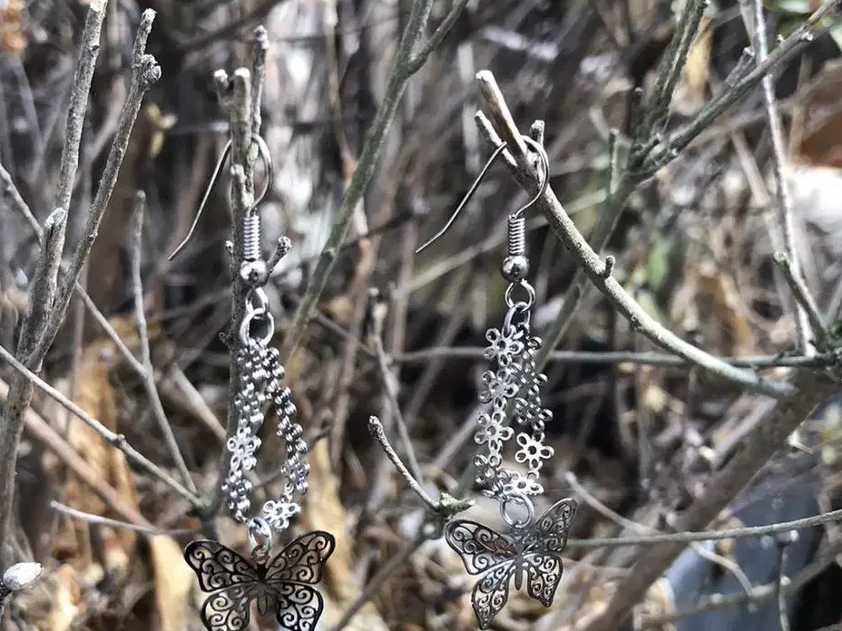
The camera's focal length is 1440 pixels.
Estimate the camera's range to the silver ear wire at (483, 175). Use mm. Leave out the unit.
179
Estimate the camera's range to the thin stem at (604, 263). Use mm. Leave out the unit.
185
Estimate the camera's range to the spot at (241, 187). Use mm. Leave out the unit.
183
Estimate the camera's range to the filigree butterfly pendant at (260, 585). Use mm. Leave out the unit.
200
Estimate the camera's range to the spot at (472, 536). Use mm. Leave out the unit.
198
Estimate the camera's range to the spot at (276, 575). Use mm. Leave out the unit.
200
